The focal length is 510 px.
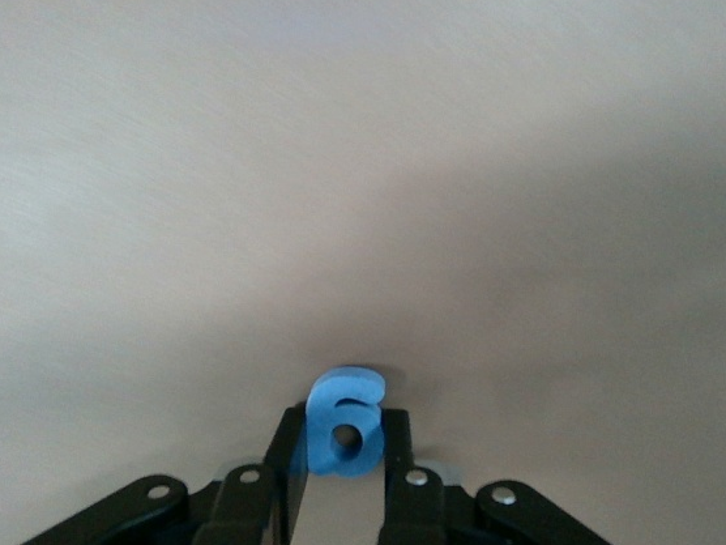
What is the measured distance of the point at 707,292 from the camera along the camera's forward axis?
14.7 centimetres

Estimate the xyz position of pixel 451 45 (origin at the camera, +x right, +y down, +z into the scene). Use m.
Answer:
(0.024, -0.062, 0.136)

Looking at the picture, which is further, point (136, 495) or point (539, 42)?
point (539, 42)

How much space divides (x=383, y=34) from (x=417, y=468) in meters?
0.11

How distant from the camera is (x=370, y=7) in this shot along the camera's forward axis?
0.444ft

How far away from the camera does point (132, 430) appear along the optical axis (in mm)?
162

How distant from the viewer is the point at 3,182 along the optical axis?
148 millimetres

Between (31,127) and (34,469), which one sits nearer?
(31,127)

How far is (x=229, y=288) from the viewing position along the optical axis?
0.15m

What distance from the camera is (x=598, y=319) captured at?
0.15 metres

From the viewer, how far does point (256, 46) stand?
138 millimetres

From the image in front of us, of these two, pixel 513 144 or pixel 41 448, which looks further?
pixel 41 448

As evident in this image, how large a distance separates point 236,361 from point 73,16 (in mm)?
107

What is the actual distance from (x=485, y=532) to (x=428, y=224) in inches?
3.14

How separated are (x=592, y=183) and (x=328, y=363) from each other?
94 millimetres

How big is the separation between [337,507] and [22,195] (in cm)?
13.5

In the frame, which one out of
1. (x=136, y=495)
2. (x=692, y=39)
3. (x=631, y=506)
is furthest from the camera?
(x=631, y=506)

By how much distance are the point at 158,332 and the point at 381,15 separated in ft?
0.37

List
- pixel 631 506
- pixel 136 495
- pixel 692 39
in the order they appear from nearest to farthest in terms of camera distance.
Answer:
1. pixel 136 495
2. pixel 692 39
3. pixel 631 506

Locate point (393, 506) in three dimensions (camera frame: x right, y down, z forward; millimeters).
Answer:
(7, 49, 107)

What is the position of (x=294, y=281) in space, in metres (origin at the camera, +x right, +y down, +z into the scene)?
(-0.020, 0.003, 0.151)

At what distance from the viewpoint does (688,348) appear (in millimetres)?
150

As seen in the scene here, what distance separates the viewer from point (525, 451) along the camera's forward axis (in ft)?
0.52
